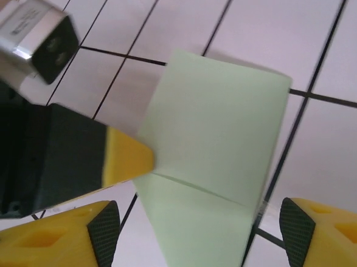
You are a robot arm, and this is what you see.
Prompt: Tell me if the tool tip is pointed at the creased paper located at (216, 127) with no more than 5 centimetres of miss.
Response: Yes

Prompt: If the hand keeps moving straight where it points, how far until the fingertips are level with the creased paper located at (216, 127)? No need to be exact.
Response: That'd be 0.10 metres.

